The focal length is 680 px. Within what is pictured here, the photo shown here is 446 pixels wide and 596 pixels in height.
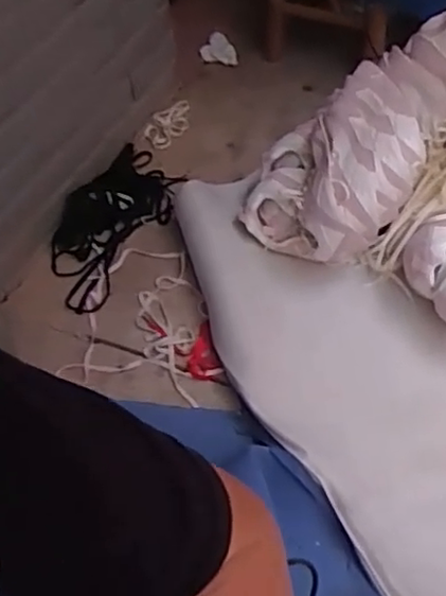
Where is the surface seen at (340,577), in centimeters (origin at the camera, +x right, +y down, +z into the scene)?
(15.6, 37.0, 89.2)

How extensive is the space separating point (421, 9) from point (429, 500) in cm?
99.1

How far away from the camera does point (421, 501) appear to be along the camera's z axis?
0.935 metres

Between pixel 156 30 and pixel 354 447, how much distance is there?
894mm

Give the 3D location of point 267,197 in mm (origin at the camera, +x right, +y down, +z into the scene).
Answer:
(78, -174, 1178)

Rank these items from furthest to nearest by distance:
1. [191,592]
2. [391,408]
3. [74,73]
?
[74,73], [391,408], [191,592]

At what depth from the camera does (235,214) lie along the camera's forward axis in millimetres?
1232

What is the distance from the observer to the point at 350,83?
1.121 meters

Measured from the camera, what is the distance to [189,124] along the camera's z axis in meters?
1.473

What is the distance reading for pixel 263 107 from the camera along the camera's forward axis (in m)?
1.527

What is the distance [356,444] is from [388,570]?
0.186 metres

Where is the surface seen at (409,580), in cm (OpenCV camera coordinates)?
(24.2, 36.7, 87.0)

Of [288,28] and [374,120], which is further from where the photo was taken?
[288,28]

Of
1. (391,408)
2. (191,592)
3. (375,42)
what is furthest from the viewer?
(375,42)

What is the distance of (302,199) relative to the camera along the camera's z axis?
1142mm

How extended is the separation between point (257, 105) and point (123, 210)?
45.5 centimetres

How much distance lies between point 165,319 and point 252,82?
0.718m

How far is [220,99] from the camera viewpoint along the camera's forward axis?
1.548 metres

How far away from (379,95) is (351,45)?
1.626 feet

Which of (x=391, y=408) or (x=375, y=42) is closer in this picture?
(x=391, y=408)

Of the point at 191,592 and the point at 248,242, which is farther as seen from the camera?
the point at 248,242

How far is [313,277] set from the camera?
1.200 metres

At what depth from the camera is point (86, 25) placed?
3.876ft
